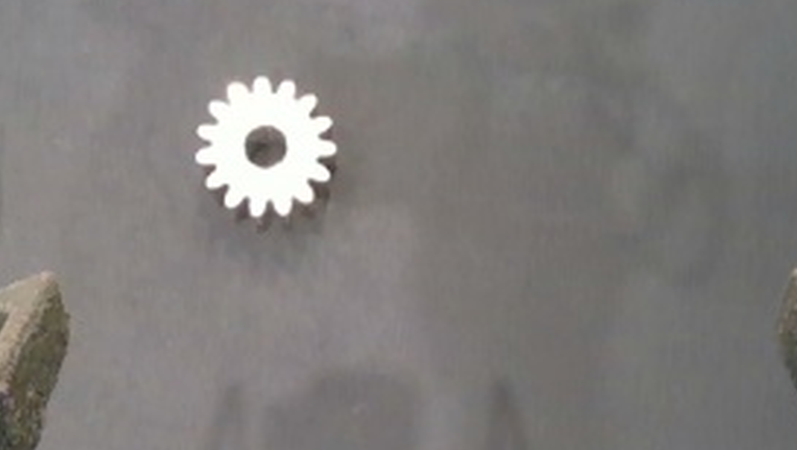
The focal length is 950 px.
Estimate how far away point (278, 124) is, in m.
0.34
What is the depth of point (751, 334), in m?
0.37
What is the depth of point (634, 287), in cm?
37.1
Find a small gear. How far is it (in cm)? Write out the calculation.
Position in the image: (267, 153)
Opposite edges: (218, 100), (315, 197)
Apparent size = √((315 − 218)² + (197 − 100)²) = 137 px
Actual size ≈ 4.9 cm
Depth = focal length × actual size ÷ apparent size = 950 × 4.9 ÷ 137 = 34.0 cm
